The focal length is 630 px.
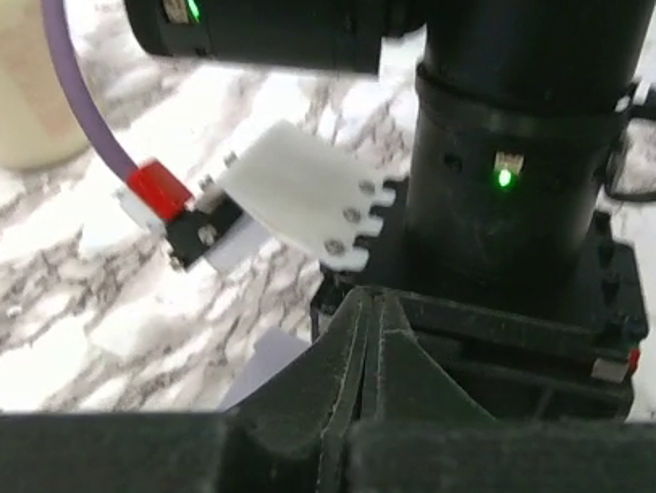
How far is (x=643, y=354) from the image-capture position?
10.80 inches

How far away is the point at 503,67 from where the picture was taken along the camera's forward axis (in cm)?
14.3

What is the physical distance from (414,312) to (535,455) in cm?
14.8

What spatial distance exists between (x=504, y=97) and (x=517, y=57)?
0.010 meters

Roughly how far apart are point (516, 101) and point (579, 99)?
15 millimetres

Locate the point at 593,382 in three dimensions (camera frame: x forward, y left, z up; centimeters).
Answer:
(18.0, -7.8, -4.0)

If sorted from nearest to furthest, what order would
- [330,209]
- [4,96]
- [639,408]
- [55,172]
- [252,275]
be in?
[330,209] → [639,408] → [252,275] → [4,96] → [55,172]

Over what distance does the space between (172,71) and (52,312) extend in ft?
0.650

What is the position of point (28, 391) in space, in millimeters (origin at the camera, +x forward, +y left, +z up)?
(315, 139, -68)

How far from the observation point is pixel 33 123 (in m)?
0.385

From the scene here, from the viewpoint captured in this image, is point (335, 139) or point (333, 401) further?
point (335, 139)

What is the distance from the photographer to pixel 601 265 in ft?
0.642

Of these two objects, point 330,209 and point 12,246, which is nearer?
point 330,209

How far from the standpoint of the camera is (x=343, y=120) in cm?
40.1

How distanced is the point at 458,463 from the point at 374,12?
12.4 centimetres

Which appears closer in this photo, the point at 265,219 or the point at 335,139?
the point at 265,219

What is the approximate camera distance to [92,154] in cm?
41.4

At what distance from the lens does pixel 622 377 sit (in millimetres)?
171

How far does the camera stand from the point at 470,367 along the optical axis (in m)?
0.187

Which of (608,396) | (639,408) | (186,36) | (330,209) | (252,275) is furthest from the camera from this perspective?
(252,275)

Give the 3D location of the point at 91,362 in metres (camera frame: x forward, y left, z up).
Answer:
(0.319, 0.112, -0.055)

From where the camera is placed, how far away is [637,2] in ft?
0.439
